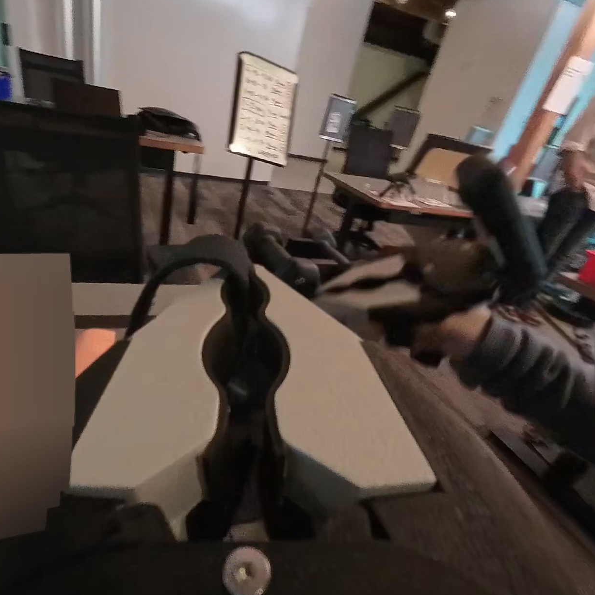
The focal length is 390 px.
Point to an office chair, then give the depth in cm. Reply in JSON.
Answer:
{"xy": [500, 214], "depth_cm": 28.9}

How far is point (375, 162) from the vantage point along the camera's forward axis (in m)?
3.553

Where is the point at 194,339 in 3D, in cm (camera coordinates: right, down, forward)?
(-2.6, 1.1, 9.3)

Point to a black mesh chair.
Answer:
[47, 194]

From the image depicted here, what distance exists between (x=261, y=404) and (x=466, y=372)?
321mm

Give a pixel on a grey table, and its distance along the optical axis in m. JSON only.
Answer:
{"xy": [107, 297], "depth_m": 0.807}

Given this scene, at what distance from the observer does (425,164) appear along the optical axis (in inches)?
106.21

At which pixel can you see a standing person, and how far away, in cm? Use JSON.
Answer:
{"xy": [591, 164], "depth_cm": 254.4}

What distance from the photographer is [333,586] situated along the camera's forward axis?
0.160 feet

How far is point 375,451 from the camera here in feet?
0.235

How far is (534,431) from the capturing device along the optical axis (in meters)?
1.946

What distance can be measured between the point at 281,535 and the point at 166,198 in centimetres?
208.0

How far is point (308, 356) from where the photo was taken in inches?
3.63

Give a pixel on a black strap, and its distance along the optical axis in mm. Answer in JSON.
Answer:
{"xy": [213, 247], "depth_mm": 129}

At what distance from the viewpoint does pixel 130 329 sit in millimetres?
170

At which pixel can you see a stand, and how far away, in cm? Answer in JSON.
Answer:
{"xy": [264, 116], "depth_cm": 136.6}

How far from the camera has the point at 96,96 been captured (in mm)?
1839

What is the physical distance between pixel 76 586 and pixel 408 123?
3.934 meters

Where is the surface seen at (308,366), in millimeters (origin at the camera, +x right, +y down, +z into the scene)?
(2, 16, 89)

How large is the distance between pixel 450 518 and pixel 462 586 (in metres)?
0.012
